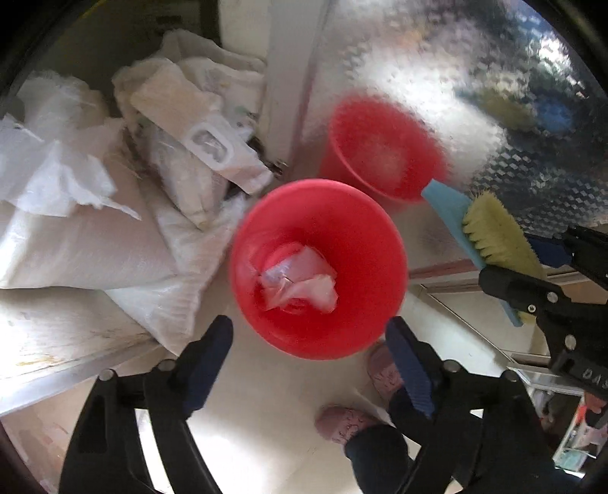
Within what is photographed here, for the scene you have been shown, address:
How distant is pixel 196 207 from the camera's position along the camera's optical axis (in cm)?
32.1

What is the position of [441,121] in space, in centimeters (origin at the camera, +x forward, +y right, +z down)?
(14.1, 10.8, -10.7)

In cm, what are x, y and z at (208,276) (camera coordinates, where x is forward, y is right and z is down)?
(35.3, -16.1, 3.6)

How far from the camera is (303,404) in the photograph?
464 millimetres

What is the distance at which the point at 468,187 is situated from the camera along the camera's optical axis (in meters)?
0.18

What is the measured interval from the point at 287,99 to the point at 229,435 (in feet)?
2.16

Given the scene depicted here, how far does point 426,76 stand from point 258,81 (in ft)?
0.52

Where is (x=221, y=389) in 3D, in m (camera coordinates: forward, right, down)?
(0.436, -0.194, 0.304)

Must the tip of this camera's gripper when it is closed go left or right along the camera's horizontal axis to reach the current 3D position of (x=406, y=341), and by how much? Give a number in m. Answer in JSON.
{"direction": "right", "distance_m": 0.039}

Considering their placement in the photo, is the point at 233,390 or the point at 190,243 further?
the point at 233,390

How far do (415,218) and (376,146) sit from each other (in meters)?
0.12

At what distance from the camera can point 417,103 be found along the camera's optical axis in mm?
140

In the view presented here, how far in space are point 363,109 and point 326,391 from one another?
21.34 inches

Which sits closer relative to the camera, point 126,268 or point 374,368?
point 126,268

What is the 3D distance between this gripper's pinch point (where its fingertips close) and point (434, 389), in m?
0.08

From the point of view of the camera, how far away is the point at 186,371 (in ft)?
0.22

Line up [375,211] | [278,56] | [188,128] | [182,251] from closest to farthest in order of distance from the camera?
[278,56] → [188,128] → [375,211] → [182,251]

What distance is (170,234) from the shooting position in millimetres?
321

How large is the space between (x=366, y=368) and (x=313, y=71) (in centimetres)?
56.5

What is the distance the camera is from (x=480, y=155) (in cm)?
14.2

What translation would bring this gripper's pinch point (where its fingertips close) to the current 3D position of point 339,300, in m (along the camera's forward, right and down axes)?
(0.236, 0.052, 0.038)

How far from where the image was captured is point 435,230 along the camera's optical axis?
0.915 ft

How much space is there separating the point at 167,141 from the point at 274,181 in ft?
0.63

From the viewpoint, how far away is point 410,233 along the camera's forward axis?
0.33 metres

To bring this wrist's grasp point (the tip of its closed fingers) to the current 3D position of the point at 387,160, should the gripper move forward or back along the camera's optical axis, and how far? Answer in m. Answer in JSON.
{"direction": "forward", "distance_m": 0.092}

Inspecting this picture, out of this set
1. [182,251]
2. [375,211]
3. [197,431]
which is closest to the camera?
[375,211]
